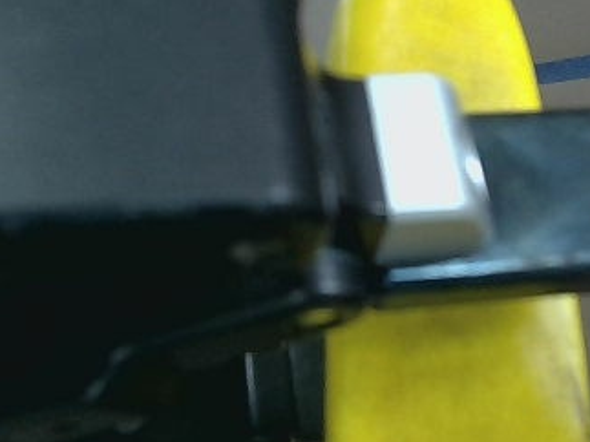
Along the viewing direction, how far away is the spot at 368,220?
8.1 centimeters

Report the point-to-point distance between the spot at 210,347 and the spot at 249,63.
3.2 centimeters

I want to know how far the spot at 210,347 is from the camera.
8.9 centimeters

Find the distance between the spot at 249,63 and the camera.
7.2 centimeters

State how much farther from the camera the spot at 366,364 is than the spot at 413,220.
2.5 centimeters

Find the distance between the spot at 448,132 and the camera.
8.5 centimeters

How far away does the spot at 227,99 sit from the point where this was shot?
7.0 centimeters

